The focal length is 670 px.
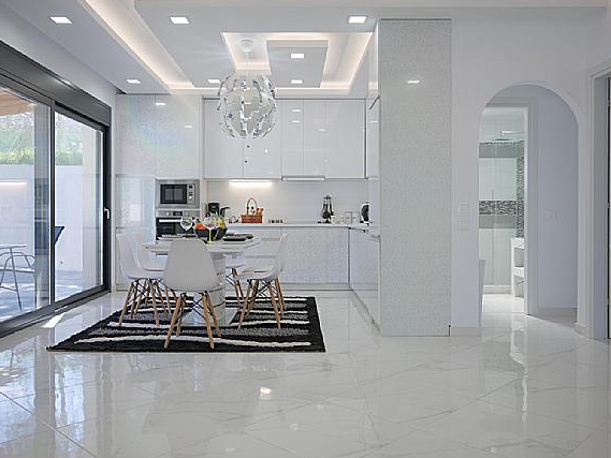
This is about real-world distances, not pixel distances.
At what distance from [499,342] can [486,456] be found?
2776mm

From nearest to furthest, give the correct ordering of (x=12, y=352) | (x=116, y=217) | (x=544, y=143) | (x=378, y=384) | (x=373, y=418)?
(x=373, y=418)
(x=378, y=384)
(x=12, y=352)
(x=544, y=143)
(x=116, y=217)

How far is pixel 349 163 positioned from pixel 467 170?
3915mm

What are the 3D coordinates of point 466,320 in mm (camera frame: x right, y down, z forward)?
(1406, 796, 5826)

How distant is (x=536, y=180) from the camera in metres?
6.96

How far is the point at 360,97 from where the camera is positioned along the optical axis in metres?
9.45

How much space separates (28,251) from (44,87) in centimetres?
158

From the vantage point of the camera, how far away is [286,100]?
956 centimetres

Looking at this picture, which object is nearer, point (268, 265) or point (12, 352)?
point (12, 352)

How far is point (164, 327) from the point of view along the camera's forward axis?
6004mm

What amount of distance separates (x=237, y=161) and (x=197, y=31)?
3.51m

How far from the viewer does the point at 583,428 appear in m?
3.27

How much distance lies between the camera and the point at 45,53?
6390mm

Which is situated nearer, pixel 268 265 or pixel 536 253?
pixel 536 253

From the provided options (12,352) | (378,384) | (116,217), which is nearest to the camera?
(378,384)

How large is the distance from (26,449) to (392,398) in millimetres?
1926

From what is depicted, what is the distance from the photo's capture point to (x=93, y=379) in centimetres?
423

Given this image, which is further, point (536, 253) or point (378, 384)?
point (536, 253)

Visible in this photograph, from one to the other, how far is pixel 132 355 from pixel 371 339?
196cm

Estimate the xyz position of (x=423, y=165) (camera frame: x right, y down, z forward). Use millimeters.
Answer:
(1021, -548, 5773)

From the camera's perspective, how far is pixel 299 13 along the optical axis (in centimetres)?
548

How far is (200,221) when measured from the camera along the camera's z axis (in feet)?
20.7

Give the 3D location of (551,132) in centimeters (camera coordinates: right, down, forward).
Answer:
(257, -101, 698)
